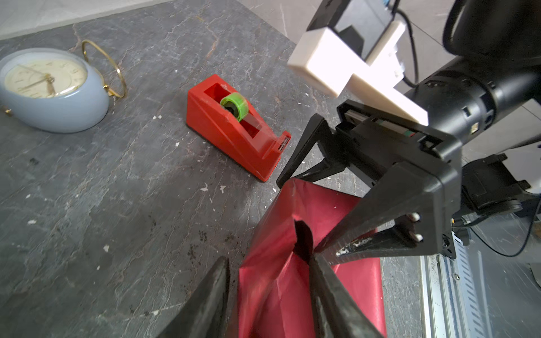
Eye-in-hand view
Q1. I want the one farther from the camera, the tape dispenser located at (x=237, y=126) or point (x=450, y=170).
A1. The tape dispenser located at (x=237, y=126).

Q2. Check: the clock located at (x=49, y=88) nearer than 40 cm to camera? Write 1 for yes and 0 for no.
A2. 1

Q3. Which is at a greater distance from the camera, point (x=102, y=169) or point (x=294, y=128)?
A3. Point (x=294, y=128).

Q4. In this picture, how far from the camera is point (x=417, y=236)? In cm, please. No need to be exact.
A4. 11 cm.

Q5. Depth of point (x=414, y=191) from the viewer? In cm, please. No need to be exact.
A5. 9 cm.

